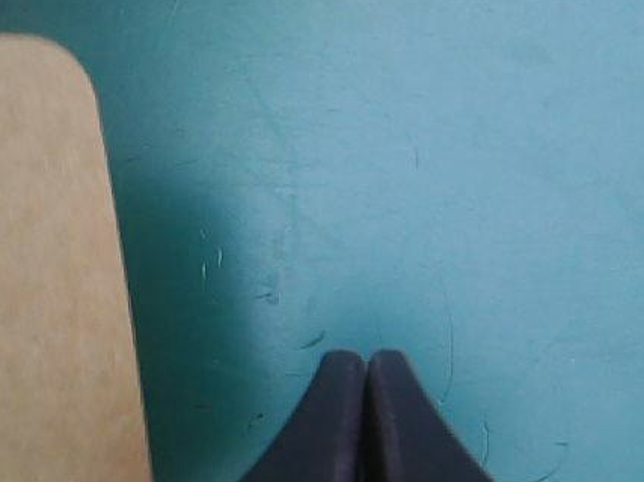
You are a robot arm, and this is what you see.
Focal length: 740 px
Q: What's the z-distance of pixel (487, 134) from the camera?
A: Close to 26 centimeters.
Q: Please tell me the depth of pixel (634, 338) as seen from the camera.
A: Around 25 centimeters.
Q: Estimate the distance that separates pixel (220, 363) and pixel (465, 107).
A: Just about 12 centimeters.
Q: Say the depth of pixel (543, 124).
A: 26 centimeters, roughly.
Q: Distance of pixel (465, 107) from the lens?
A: It's about 26 centimeters away.
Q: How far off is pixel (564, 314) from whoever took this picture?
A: The depth is 25 centimeters.
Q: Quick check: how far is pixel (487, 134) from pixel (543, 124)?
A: I'd say 2 centimeters.
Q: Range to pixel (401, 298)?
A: Pixel (401, 298) sits about 26 centimeters away.
